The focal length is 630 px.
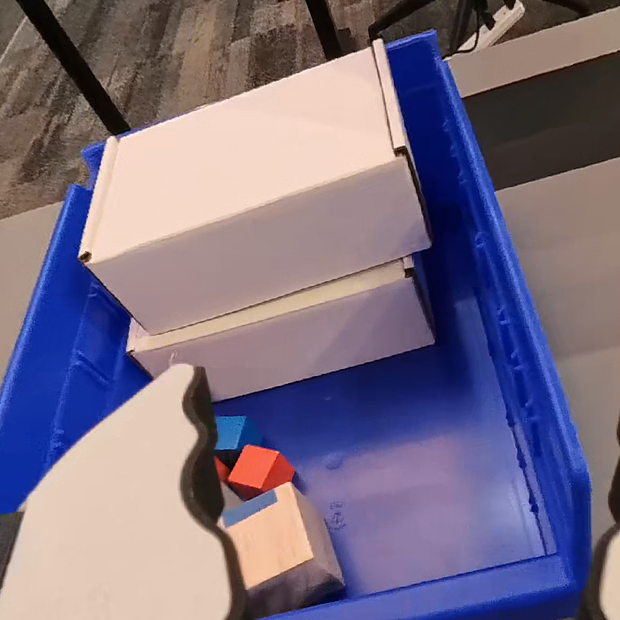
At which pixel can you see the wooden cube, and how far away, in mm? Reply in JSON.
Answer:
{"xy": [280, 548], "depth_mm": 247}

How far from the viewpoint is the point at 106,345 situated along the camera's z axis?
34.6cm

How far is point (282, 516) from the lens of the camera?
257mm

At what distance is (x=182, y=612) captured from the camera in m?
0.071

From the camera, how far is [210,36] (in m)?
2.690

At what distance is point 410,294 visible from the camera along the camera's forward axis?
0.312m

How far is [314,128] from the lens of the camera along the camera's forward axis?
0.315 metres

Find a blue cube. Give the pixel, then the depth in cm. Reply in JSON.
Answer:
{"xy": [234, 430], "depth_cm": 32.6}

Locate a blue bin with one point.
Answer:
(511, 310)
